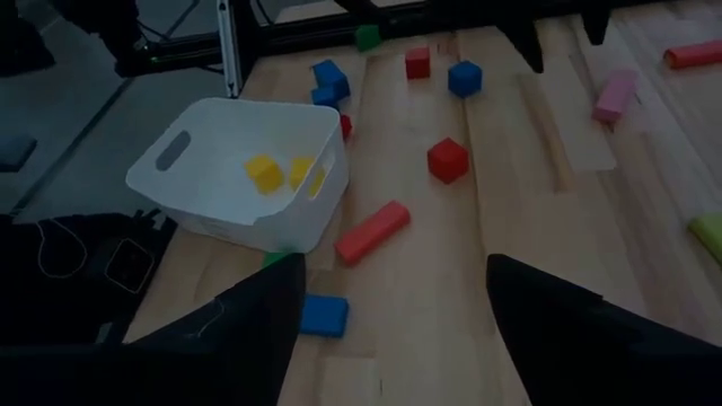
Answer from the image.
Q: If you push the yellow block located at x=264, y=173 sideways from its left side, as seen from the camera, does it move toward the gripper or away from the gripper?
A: toward the gripper
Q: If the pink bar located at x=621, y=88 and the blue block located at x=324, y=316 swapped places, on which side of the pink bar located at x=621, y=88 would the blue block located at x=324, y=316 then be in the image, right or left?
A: right
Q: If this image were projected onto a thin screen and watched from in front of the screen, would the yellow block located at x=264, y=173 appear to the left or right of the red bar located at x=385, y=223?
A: left
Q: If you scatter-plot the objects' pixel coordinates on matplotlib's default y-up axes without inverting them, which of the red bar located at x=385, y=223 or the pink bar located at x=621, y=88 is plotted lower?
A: the pink bar
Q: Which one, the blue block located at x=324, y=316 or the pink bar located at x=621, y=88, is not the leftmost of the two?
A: the pink bar
